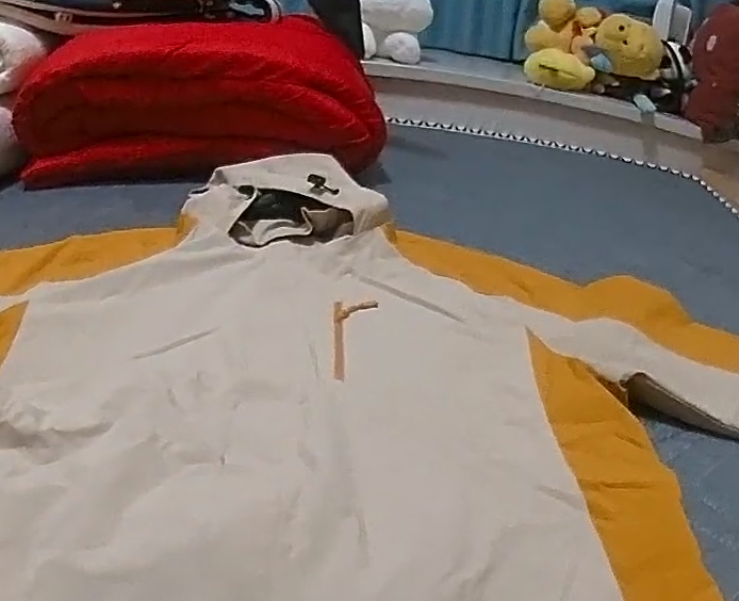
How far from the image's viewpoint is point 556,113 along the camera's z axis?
140.8 centimetres

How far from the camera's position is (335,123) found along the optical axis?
930 mm

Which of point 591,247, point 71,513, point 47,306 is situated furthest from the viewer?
point 591,247

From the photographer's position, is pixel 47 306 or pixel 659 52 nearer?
pixel 47 306

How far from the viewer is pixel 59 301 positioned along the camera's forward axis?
0.553 m

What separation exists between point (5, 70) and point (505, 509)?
3.262 feet

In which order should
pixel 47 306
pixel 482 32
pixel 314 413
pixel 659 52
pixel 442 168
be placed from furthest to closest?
pixel 482 32 > pixel 659 52 > pixel 442 168 > pixel 47 306 > pixel 314 413

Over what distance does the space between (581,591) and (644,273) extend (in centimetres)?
59.5

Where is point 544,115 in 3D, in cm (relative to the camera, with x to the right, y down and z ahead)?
(38.8, -43.2, 141.2)

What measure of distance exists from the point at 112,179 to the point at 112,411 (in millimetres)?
660

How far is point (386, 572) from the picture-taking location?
1.066 ft

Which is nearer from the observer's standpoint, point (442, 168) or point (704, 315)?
point (704, 315)

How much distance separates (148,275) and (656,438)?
1.574 ft

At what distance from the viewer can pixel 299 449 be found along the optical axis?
413 mm

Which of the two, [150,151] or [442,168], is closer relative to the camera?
[150,151]

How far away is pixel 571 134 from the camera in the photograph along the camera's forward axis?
56.06 inches

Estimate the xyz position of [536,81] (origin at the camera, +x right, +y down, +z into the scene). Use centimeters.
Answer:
(36.9, -51.0, 140.0)

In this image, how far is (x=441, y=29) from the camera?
76.50 inches

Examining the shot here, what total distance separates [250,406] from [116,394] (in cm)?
10.0

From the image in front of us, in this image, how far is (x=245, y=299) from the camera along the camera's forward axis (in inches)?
23.41

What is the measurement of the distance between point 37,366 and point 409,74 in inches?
44.81

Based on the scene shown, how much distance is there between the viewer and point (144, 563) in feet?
1.026

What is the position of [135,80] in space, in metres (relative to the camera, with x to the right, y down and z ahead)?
(-0.326, -0.336, 0.879)
